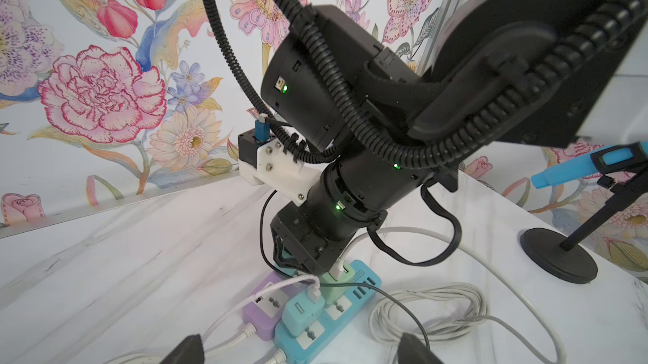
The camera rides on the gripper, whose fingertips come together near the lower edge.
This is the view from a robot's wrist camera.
[request] Looking at the image, how far left or right of the fingertips is the purple power strip seen at (262,312)?
(A) left 2 in (B) right 2 in
[reply] (A)
[request] The gripper tips — how far from the teal power strip seen at (301,347)?
(A) 8 in (B) 15 in
[reply] (A)
